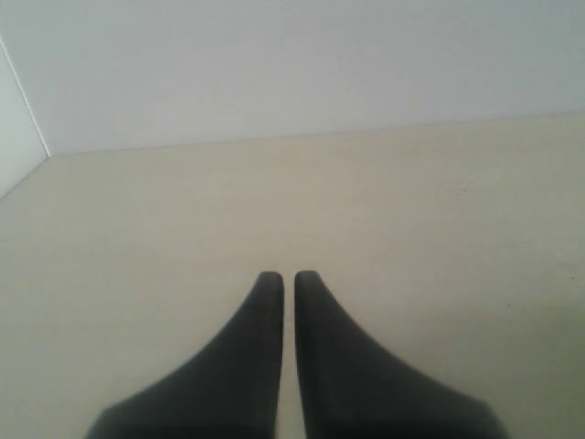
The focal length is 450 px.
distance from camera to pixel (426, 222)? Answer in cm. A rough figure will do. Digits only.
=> 47
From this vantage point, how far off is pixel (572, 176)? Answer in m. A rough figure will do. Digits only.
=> 0.52
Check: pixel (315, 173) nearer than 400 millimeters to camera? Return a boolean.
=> false
